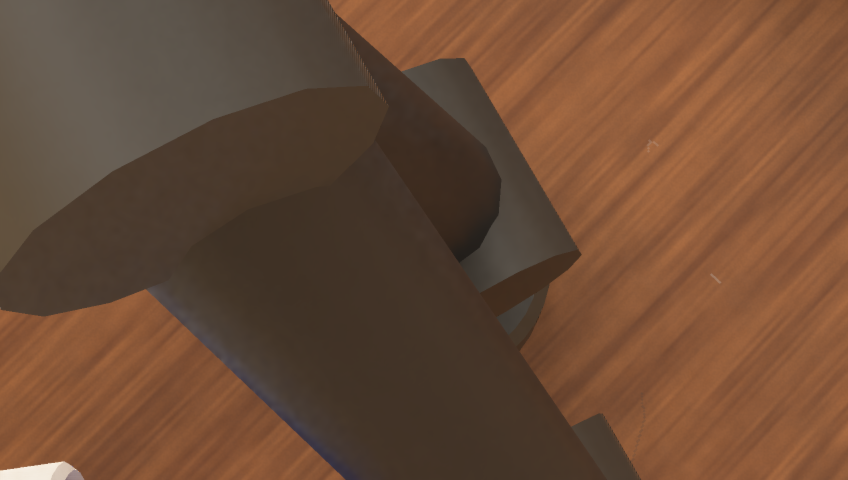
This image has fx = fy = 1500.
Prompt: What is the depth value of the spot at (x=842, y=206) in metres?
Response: 0.527 m

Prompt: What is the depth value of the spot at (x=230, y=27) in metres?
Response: 0.179 m

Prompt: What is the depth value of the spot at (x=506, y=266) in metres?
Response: 0.386 m

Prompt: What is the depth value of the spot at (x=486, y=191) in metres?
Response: 0.374 m

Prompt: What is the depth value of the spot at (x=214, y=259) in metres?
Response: 0.218 m

